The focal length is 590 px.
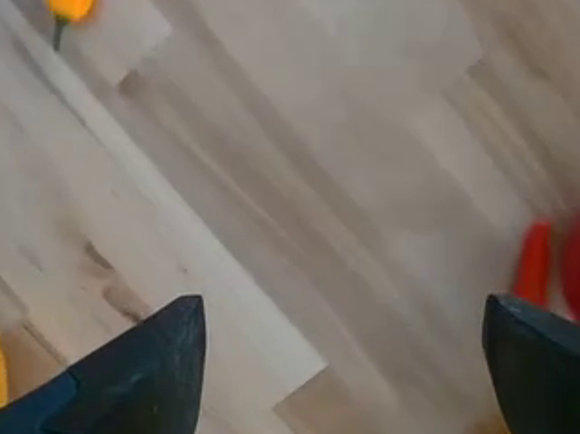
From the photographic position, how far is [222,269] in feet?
0.81

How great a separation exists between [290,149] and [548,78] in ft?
0.33

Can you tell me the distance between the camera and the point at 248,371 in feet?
0.82

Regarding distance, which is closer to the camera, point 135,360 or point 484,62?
point 135,360

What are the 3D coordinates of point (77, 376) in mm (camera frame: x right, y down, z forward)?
(-26, 19, 71)

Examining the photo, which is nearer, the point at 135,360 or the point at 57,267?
the point at 135,360

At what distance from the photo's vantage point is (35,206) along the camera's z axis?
0.25 meters

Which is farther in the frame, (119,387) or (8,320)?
(8,320)

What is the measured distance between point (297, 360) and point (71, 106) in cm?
14.1

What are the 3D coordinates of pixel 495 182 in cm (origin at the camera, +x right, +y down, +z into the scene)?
(7.8, -1.3, 22.3)

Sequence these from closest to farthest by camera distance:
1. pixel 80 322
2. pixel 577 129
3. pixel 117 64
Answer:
pixel 577 129
pixel 117 64
pixel 80 322

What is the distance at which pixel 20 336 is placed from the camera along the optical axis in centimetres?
26.5

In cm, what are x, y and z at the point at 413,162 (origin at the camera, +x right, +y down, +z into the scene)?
(4.8, -2.1, 22.7)

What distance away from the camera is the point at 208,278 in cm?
24.7

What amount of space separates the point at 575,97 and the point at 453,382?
120mm

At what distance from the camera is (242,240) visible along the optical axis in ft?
0.80

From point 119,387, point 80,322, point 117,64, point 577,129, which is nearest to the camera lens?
point 119,387

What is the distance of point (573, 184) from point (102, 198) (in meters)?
0.19

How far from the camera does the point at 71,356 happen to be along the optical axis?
26.3 centimetres

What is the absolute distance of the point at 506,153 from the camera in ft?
0.72

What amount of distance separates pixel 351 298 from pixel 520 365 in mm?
149

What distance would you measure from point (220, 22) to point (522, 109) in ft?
0.39

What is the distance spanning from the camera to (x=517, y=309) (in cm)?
9.7
